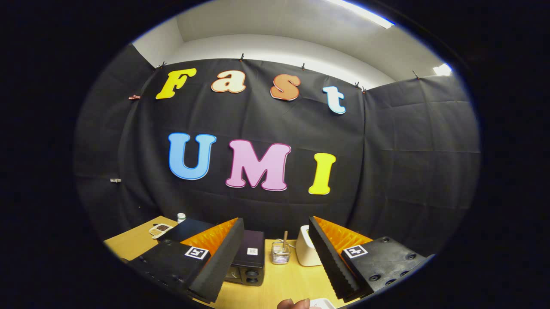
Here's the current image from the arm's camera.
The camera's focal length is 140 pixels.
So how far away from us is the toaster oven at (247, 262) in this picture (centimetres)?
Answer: The toaster oven at (247, 262) has a depth from the camera of 26.2 centimetres.
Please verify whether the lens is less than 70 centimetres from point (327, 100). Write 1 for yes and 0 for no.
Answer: 0
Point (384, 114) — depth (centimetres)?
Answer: From the viewpoint of this photo, point (384, 114) is 85.5 centimetres away.
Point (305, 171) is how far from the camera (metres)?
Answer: Relative to the camera, point (305, 171) sits at a depth of 0.857 metres.
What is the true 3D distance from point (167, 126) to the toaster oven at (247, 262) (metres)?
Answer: A straight line from point (167, 126) to the toaster oven at (247, 262) would be 0.972 metres long.
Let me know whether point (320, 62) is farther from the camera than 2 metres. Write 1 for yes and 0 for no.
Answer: 0
